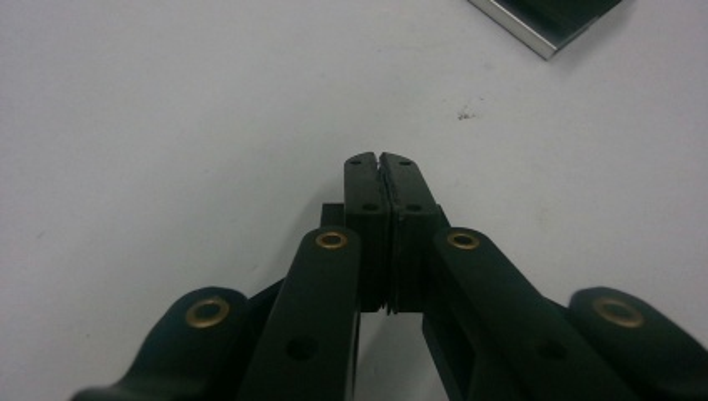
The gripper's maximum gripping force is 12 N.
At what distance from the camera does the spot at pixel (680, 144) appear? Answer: roughly 127 mm
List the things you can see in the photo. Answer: A black two-fingered gripper, a pale surface with a few small dark marks, and the corner of a dark object with a silvery edge.
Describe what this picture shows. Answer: A closed black robotic gripper points over a pale, lightly marked surface, with the corner of a dark, silver-edged object at the top right.
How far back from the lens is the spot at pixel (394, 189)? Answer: roughly 85 mm
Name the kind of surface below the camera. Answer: A plain whitish tabletop
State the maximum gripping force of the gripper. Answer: The gripper's maximum gripping force is 12 N.
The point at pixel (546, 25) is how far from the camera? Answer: roughly 139 mm
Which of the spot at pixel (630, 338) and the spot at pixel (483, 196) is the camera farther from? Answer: the spot at pixel (483, 196)
